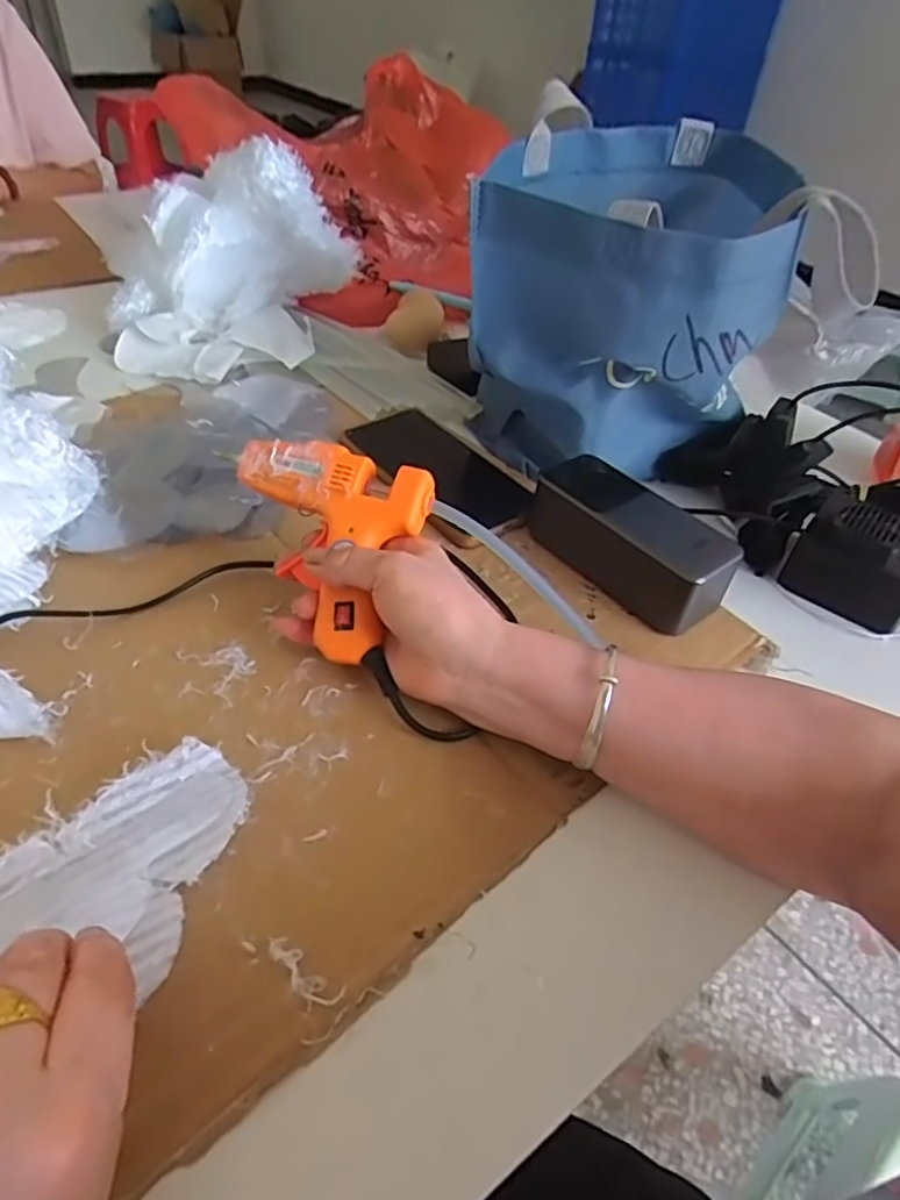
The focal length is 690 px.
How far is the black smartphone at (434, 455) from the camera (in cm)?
52.6
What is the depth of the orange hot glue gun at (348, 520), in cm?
38.8
